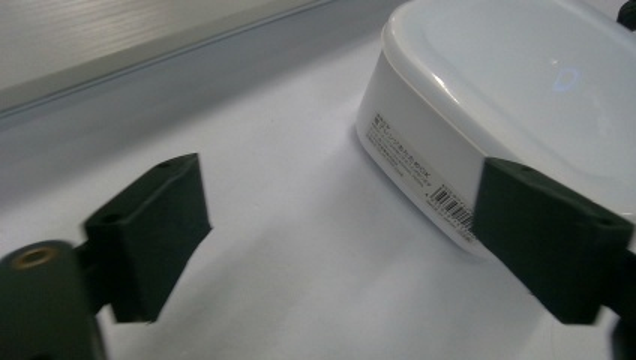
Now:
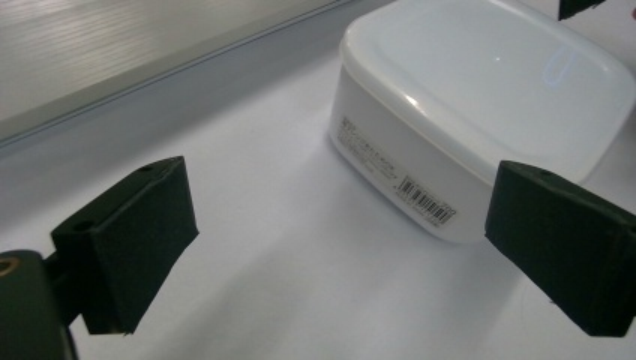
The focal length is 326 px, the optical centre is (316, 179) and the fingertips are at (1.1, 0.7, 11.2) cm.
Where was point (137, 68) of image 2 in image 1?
[151, 41]
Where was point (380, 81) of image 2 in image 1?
[426, 76]
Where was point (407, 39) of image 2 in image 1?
[454, 31]
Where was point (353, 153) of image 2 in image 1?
[382, 154]
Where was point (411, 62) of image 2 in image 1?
[458, 56]
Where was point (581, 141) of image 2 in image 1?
out of view
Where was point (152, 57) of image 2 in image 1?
[167, 31]
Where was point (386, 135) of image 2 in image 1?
[424, 138]
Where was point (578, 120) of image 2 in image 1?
out of view
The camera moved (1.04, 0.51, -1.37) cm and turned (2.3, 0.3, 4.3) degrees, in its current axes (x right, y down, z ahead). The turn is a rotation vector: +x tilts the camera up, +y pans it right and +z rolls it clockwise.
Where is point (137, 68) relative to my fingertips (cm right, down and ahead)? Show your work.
Same point in image 1: (151, 41)
Lens distortion: small
Without the rotation = (151, 41) rotated by (-2.3, -0.3, -4.3) degrees = (142, 68)
Disparity in x = 142 - 137 = 5 px, too small to triangulate
Estimated depth ≈ 17.6 cm
Right of the camera ≈ -9.8 cm
Down from the camera ≈ -6.1 cm
Offset = (right, down, depth) - fingertips = (-9.8, -6.1, 17.6) - (1.1, 0.7, 11.2) = (-10.9, -6.8, 6.4) cm
If I closed now, would that point be between the fingertips? no
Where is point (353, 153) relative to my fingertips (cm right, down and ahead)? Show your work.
Same point in image 1: (382, 154)
Lens distortion: small
Without the rotation = (382, 154) rotated by (-2.3, -0.3, -4.3) degrees = (378, 162)
Disparity in x = 378 - 353 = 25 px
Pixels from centre = 378 - 316 = 62 px
Depth = (focal length × move right - pixels from centre × move ahead) / disparity = (326 × 1.04 - 62 × (-1.37)) / 25 = (339.04 - (-84.94)) / 25 = 423.98 / 25 = 17.0 cm
Right of the camera = (x - centre x) × depth / focal length = (353 - 316) × 17.0 / 326 = 1.9 cm
Down from the camera = (y - centre y) × depth / focal length = (153 - 179) × 17.0 / 326 = -1.4 cm
Offset = (right, down, depth) - fingertips = (1.9, -1.4, 17.0) - (1.1, 0.7, 11.2) = (0.8, -2.1, 5.8) cm
If I closed now, would that point be between the fingertips? no
